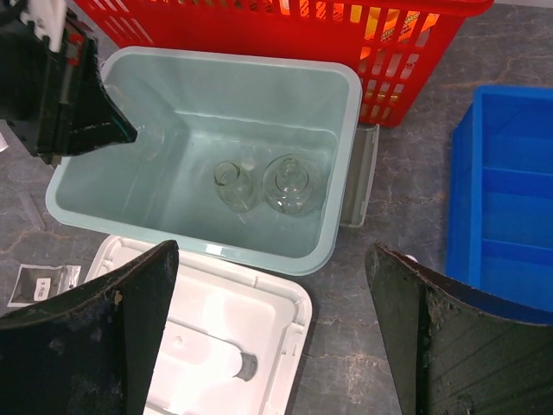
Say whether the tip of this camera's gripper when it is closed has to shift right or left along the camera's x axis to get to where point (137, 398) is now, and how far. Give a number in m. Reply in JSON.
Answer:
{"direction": "left", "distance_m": 0.042}

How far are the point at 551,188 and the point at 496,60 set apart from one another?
21.3 cm

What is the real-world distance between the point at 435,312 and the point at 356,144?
25.9cm

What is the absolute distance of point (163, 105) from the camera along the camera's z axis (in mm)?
461

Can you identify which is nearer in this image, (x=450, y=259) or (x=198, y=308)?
(x=450, y=259)

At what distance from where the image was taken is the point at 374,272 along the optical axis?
0.138 metres

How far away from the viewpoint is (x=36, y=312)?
7.7 cm

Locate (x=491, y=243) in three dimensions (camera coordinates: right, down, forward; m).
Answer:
(0.224, 0.036, 0.347)

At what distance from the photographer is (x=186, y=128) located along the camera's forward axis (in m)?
0.500

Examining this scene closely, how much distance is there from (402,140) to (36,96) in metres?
0.408

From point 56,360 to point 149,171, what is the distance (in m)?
0.427

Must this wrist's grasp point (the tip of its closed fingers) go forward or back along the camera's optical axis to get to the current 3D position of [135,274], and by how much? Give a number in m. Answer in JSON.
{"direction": "back", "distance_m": 0.043}

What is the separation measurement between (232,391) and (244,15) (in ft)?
1.318

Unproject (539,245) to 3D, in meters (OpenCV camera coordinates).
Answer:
(0.306, 0.042, 0.387)

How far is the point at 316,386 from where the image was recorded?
0.378m

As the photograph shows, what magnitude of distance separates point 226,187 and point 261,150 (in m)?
0.115

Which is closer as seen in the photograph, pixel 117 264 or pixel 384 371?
pixel 384 371

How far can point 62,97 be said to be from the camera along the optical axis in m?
0.226

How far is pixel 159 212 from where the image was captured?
1.547 feet

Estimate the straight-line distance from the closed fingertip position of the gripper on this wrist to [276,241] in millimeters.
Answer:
287

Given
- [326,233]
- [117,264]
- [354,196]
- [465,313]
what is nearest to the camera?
[465,313]

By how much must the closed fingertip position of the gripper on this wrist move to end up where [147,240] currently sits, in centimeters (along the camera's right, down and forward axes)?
(-11.4, 1.2, 15.9)

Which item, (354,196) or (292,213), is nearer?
(354,196)

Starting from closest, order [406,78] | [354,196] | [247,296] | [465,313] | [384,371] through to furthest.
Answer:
[465,313] < [354,196] < [406,78] < [384,371] < [247,296]

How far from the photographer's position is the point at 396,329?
11.5 cm

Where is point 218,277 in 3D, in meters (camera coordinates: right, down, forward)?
(-0.072, 0.086, 0.427)

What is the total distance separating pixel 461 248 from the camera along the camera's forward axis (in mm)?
357
